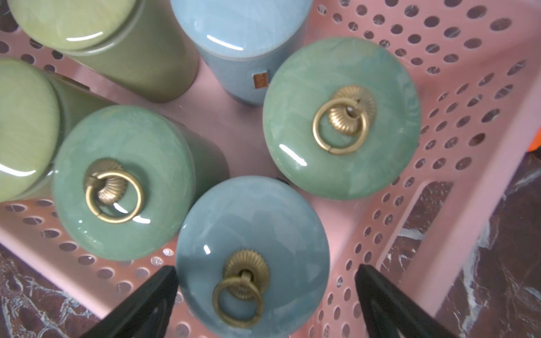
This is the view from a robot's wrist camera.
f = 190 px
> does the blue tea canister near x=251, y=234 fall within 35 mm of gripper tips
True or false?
True
